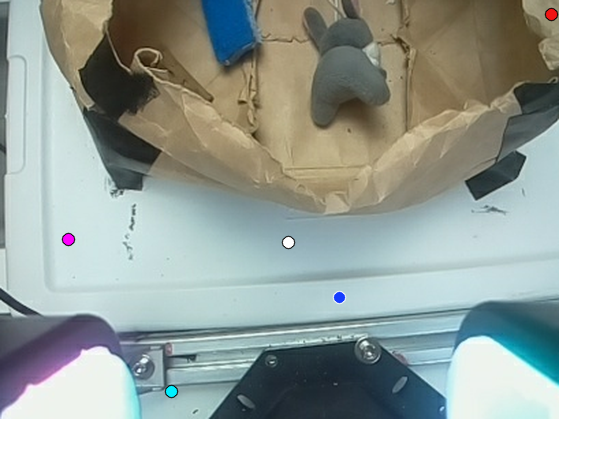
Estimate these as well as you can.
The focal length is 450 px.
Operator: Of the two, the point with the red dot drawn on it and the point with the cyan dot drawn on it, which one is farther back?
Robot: The point with the cyan dot drawn on it.
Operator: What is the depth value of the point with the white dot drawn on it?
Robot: About 30 centimetres.
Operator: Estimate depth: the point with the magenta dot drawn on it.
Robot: About 29 centimetres.
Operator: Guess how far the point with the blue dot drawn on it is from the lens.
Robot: About 29 centimetres.
